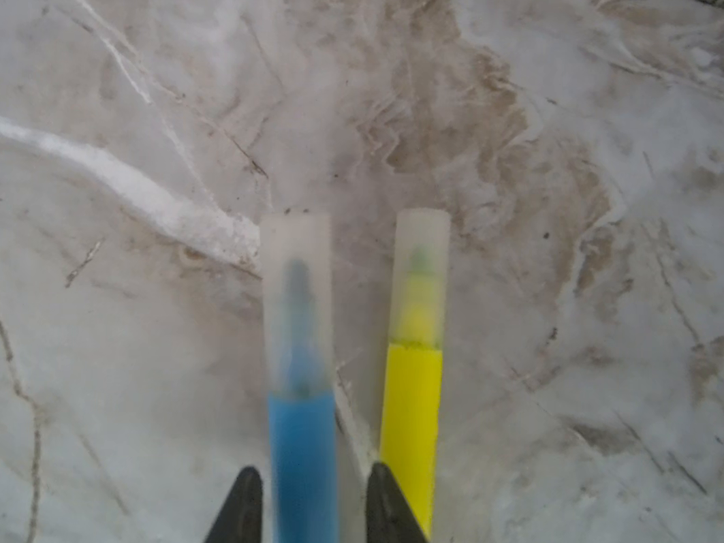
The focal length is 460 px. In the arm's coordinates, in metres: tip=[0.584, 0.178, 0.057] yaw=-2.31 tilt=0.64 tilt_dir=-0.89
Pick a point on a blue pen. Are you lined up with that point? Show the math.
Blue pen: at (302, 460)
Where the gripper would land if lowered vertically: (301, 462)
Error right in the picture ≈ 0.000 m
Error up in the picture ≈ 0.001 m
Picture right, in the arm's axes = (cos(yaw), sin(yaw)) = (cos(-2.31), sin(-2.31)) = (-0.674, -0.739)
Picture up, in the arm's axes = (-sin(yaw), cos(yaw)) = (0.739, -0.674)
Move = error right × picture right + error up × picture up = 0.000 × (-0.674, -0.739) + 0.001 × (0.739, -0.674) = (0.001, -0.001) m
Target = tip + move = (0.584, 0.178) + (0.001, -0.001) = (0.585, 0.177) m
Length of the move = √(0.001² + (-0.001)²) = 0.001 m
Lined up (within 0.02 m)? 0.001 < 0.02, so yes
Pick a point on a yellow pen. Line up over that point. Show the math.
Yellow pen: at (411, 389)
Where the gripper would land if lowered vertically: (301, 462)
Error right in the picture ≈ 0.029 m
Error up in the picture ≈ 0.016 m
Picture right, in the arm's axes = (cos(yaw), sin(yaw)) = (cos(-2.31), sin(-2.31)) = (-0.674, -0.739)
Picture up, in the arm's axes = (-sin(yaw), cos(yaw)) = (0.739, -0.674)
Move = error right × picture right + error up × picture up = 0.029 × (-0.674, -0.739) + 0.016 × (0.739, -0.674) = (-0.008, -0.032) m
Target = tip + move = (0.584, 0.178) + (-0.008, -0.032) = (0.576, 0.146) m
Length of the move = √((-0.008)² + (-0.032)²) = 0.033 m
Already lined up (within 0.02 m)? 0.033 ≥ 0.02, so no
